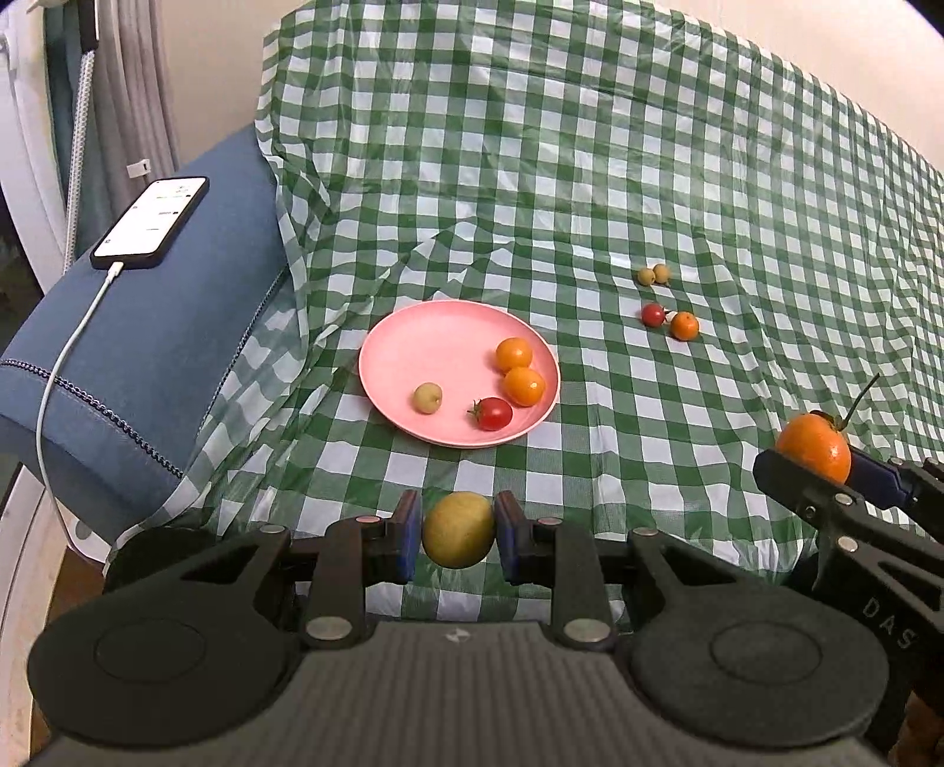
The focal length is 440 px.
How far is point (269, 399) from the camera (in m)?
0.375
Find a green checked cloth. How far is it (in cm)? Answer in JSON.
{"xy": [509, 156], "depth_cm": 61.6}
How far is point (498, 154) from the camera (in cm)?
61.5
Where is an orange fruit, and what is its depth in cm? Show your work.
Location: (525, 387)
Opposite edges: (509, 370), (539, 400)
Size in pixels = √((539 - 509)² + (400 - 370)²) = 42 px
Physical size ≈ 4.0 cm
Depth = focal length × physical size / size in pixels = 440 × 4.0 / 42 = 41.9 cm
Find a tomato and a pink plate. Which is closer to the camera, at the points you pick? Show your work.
Tomato: at (493, 413), depth ≈ 38.7 cm
Pink plate: at (441, 342), depth ≈ 46.7 cm
Depths: 38.7 < 46.7
Answer: tomato
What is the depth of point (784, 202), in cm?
59.3
